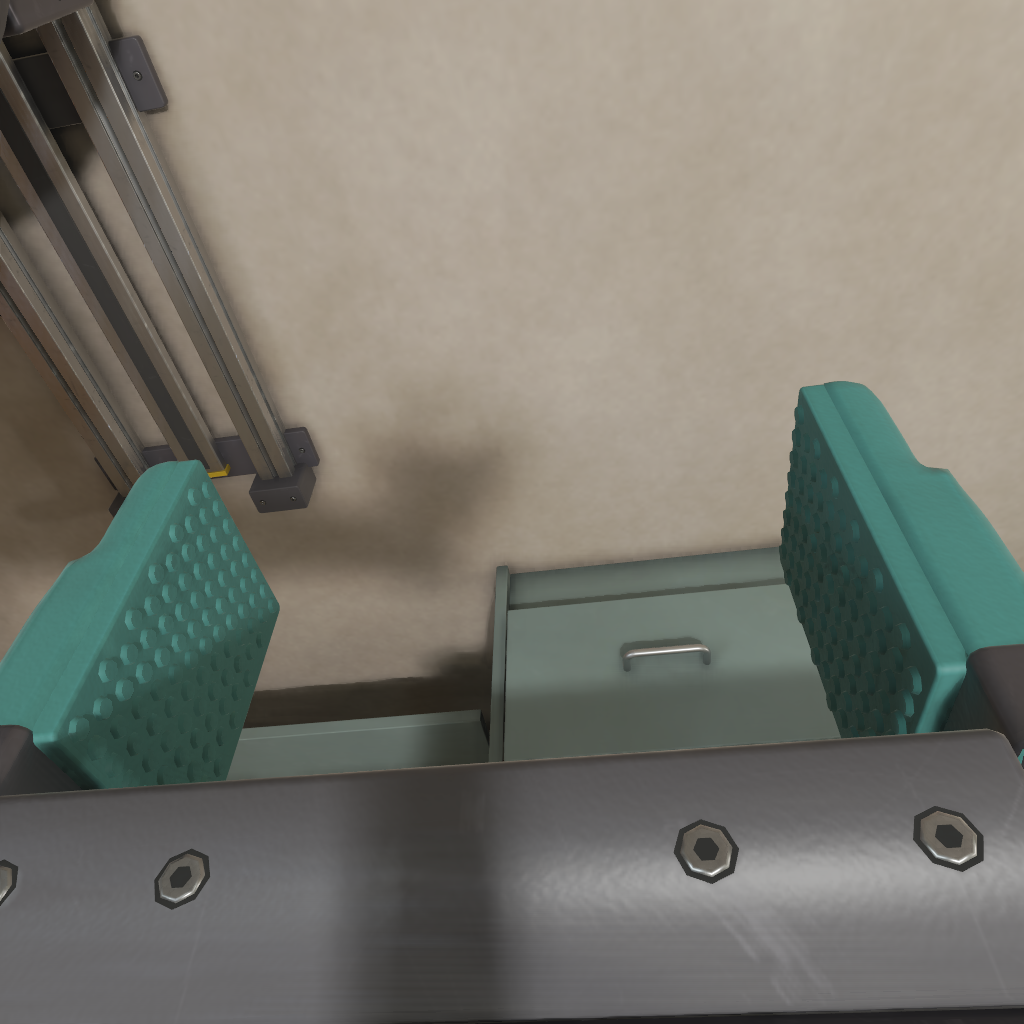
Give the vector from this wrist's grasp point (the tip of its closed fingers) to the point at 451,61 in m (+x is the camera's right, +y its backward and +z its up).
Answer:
(-0.055, -0.578, 0.422)

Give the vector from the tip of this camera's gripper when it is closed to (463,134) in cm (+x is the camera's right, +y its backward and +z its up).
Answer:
(-4.7, -62.0, 37.5)

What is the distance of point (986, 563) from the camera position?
83 mm

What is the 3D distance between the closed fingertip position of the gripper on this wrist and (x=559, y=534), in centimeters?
99.1

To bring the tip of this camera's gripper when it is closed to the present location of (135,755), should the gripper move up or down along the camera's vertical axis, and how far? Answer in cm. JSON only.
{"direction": "down", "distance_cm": 3.2}

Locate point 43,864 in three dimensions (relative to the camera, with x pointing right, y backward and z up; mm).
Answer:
(-41, -66, -31)

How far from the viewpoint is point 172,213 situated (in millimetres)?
772

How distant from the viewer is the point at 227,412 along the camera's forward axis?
3.217 ft

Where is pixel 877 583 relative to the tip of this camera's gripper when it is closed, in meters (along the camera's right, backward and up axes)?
(0.044, 0.044, -0.009)

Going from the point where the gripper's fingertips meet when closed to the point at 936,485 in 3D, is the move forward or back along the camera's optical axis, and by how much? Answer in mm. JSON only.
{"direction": "back", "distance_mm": 38}

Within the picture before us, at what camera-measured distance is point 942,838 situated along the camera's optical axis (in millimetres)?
56

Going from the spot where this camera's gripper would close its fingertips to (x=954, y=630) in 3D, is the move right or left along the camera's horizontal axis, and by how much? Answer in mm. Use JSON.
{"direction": "right", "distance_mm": 47}

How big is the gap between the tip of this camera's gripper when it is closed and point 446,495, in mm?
944

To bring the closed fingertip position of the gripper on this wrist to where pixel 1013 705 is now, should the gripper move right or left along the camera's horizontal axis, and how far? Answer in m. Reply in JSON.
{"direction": "right", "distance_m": 0.047}

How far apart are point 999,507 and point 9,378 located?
1.34 metres

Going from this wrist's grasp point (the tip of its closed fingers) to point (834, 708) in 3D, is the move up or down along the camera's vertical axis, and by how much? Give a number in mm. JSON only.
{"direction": "down", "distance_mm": 29}

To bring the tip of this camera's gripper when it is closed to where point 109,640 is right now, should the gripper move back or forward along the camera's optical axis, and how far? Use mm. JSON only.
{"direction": "back", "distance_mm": 34}

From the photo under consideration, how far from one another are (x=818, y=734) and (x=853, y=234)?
1.816ft

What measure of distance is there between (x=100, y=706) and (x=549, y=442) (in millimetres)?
925

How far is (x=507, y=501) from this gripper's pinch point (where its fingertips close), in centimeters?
94.6
